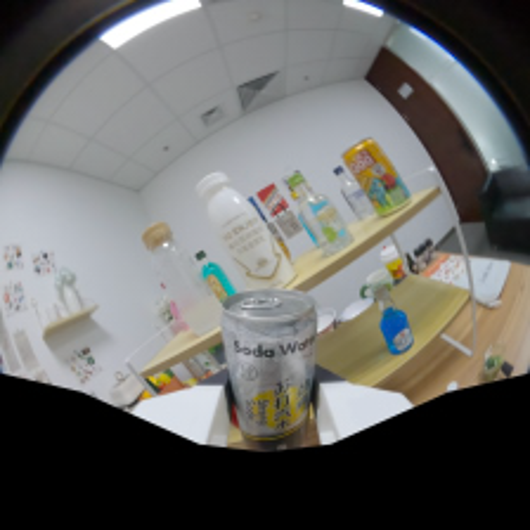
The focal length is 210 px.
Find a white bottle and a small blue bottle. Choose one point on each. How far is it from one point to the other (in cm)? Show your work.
White bottle: pixel (233, 230), depth ≈ 20.6 cm
Small blue bottle: pixel (393, 330), depth ≈ 21.1 cm
Difference across the image ≈ 22.4 cm
Depth difference = 21.1 - 20.6 = 0.5 cm
Distance = √(difference across the image² + depth difference²) = √(22.4² + 0.5²) = 22.4 cm
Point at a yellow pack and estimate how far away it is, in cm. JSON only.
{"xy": [370, 176], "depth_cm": 20.0}
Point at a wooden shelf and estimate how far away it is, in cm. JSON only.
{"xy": [351, 247], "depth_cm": 19.5}
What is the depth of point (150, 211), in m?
2.060
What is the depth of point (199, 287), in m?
0.230
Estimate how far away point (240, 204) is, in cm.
20.9
